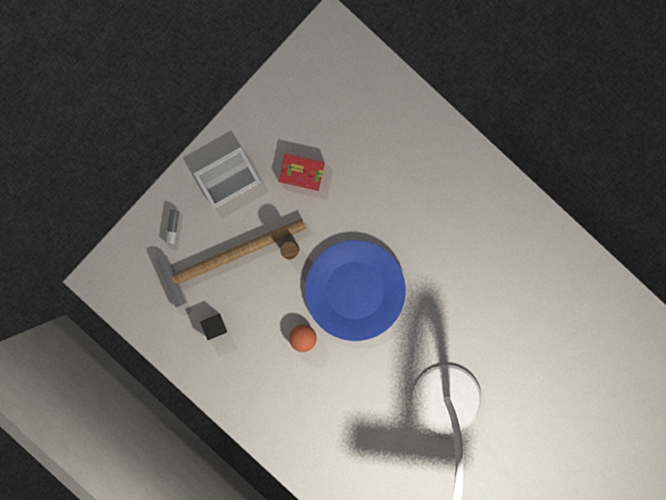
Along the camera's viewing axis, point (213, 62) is 3.77 meters out.
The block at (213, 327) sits 3.03 meters from the camera.
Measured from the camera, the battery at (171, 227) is 3.04 meters away.
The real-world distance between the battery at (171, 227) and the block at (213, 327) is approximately 0.23 meters.
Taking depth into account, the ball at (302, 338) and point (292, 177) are 0.33 meters apart.
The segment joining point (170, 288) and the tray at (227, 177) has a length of 0.26 meters.
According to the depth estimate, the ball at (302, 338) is 3.01 meters from the camera.
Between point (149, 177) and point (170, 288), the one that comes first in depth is point (170, 288).
